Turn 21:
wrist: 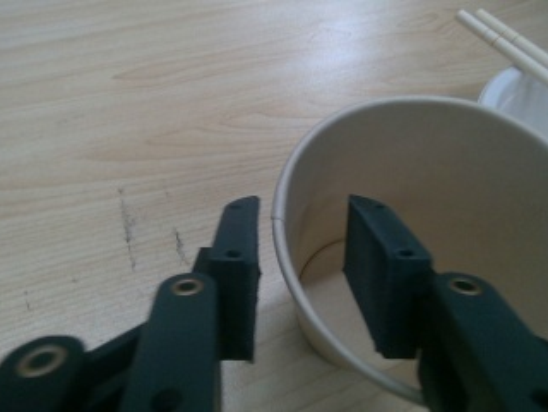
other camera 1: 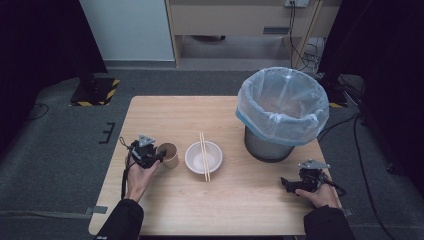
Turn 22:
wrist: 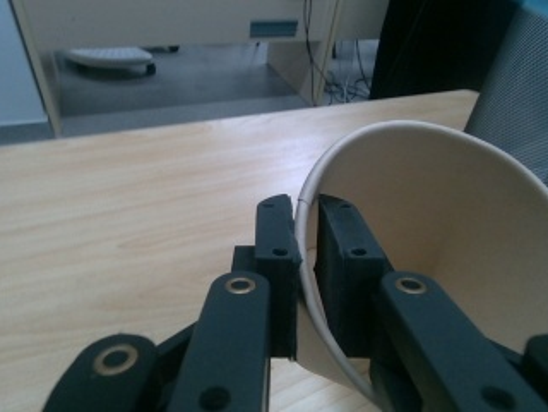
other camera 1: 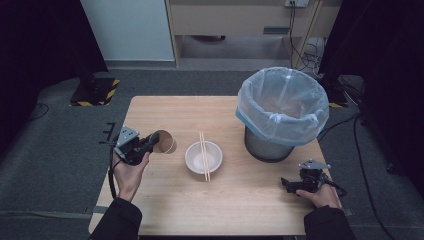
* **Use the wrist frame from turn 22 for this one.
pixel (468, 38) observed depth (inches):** 52.5
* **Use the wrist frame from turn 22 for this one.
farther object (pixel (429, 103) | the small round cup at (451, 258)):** pixel (429, 103)
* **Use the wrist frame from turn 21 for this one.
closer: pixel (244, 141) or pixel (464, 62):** pixel (244, 141)
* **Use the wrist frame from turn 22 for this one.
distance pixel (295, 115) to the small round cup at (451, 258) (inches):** 15.0
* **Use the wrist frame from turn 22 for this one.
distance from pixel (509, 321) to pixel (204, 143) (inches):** 14.4
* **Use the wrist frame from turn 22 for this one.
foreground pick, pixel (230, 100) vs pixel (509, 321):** pixel (509, 321)
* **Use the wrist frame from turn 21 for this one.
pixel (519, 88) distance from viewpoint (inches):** 6.8
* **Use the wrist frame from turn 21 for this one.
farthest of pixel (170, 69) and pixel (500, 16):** pixel (500, 16)
